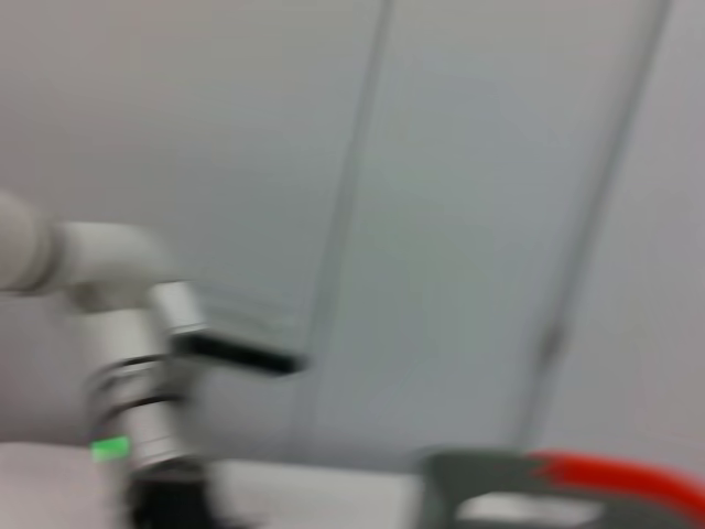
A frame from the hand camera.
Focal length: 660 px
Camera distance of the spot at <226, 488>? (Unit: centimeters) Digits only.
67.4
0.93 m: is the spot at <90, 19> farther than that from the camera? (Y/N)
N
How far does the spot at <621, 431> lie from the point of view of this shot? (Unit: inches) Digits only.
30.2
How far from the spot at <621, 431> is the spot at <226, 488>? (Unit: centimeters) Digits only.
44.4
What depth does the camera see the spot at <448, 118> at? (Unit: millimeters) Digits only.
634
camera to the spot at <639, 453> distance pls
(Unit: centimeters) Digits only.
77.8
